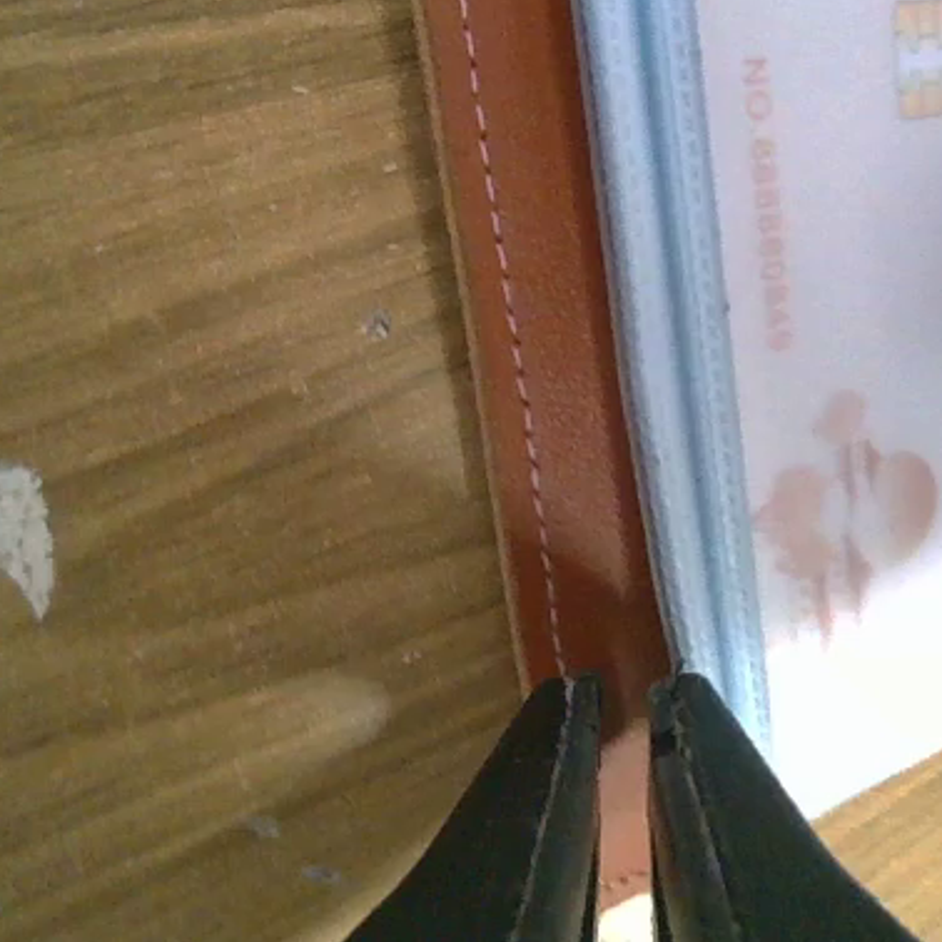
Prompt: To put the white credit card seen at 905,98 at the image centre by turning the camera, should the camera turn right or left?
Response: right

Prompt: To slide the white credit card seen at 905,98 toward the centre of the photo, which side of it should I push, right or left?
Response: right

